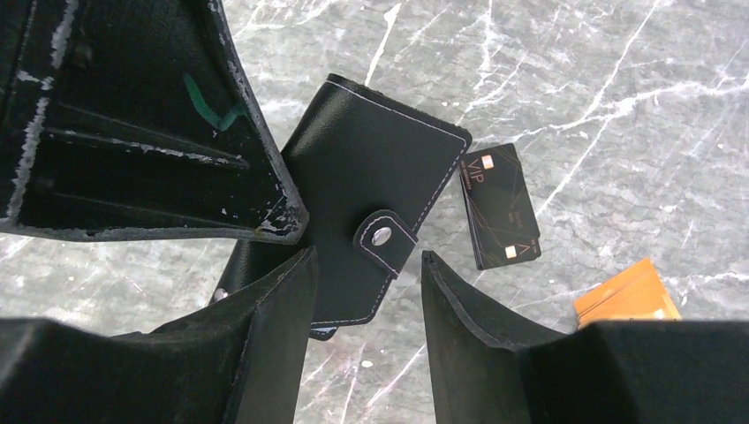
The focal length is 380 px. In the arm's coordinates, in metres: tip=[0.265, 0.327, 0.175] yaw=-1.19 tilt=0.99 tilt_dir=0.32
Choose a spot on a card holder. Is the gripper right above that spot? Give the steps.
Card holder: at (373, 154)
Spot straight below the gripper: (365, 258)
Error right in the picture ≈ 0.001 m
Error up in the picture ≈ 0.038 m
Picture right, in the arm's axes = (cos(yaw), sin(yaw)) = (cos(-1.19), sin(-1.19)) = (0.372, -0.928)
Picture up, in the arm's axes = (-sin(yaw), cos(yaw)) = (0.928, 0.372)
Move = error right × picture right + error up × picture up = 0.001 × (0.372, -0.928) + 0.038 × (0.928, 0.372) = (0.036, 0.013) m
Target = tip + move = (0.265, 0.327) + (0.036, 0.013) = (0.301, 0.340) m
Distance to move = √(0.036² + 0.013²) = 0.038 m
Lined up (within 0.02 m)? 0.038 ≥ 0.02, so no
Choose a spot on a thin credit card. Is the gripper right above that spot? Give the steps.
Thin credit card: at (503, 224)
Spot straight below the gripper: (365, 258)
Error right in the picture ≈ 0.123 m
Error up in the picture ≈ 0.027 m
Picture right, in the arm's axes = (cos(yaw), sin(yaw)) = (cos(-1.19), sin(-1.19)) = (0.372, -0.928)
Picture up, in the arm's axes = (-sin(yaw), cos(yaw)) = (0.928, 0.372)
Move = error right × picture right + error up × picture up = 0.123 × (0.372, -0.928) + 0.027 × (0.928, 0.372) = (0.071, -0.104) m
Target = tip + move = (0.265, 0.327) + (0.071, -0.104) = (0.336, 0.223) m
Distance to move = √(0.071² + (-0.104)²) = 0.126 m
Lined up (within 0.02 m)? 0.126 ≥ 0.02, so no
